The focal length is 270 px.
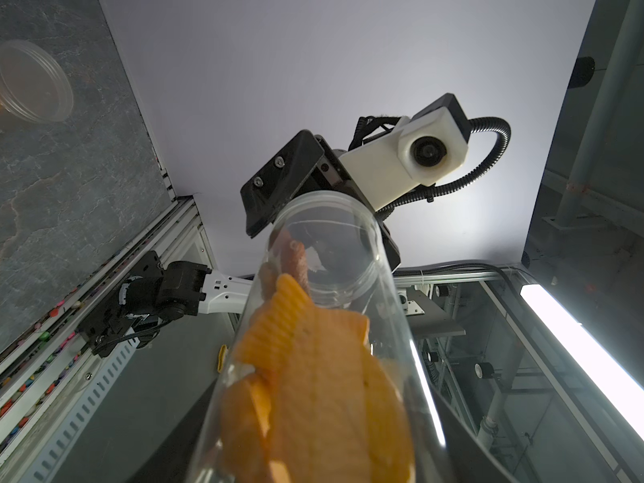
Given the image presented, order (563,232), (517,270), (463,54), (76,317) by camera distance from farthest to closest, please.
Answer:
1. (563,232)
2. (517,270)
3. (463,54)
4. (76,317)

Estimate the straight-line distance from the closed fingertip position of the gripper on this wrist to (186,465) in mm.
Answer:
44

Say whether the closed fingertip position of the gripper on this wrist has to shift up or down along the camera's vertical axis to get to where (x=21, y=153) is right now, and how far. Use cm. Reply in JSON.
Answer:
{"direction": "up", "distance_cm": 15.2}

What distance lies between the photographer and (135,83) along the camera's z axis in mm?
532

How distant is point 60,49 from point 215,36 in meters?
0.261

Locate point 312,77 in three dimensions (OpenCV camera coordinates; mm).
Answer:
(-21, -330, 578)

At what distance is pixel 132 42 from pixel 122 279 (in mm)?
437

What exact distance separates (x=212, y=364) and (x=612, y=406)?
87.7 centimetres

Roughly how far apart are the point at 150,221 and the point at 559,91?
35.74 inches

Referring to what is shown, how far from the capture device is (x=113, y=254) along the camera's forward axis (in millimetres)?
453

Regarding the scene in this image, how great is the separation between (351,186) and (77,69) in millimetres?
504

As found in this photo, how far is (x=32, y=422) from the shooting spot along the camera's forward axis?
32.0cm

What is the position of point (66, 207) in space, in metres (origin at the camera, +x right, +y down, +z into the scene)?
(-0.366, -0.046, 0.373)

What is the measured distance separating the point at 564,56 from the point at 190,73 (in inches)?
30.51

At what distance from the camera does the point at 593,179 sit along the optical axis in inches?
74.92

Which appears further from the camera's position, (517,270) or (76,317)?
(517,270)

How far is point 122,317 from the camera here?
0.447 metres

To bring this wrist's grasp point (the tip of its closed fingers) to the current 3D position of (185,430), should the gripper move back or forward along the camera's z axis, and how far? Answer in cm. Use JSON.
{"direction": "back", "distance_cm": 2.8}

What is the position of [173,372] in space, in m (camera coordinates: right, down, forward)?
(-0.334, 0.275, 0.600)

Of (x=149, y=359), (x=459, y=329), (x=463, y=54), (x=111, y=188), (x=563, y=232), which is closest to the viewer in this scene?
(x=111, y=188)

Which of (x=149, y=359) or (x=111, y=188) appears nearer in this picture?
(x=111, y=188)

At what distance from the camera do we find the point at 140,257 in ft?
1.665

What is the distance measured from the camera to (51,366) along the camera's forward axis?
1.135 ft

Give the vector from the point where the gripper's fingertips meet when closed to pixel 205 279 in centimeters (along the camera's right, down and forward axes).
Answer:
(-19.2, 1.1, 35.2)

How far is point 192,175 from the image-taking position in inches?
26.68

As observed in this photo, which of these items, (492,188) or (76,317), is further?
(492,188)

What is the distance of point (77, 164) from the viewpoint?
0.393 m
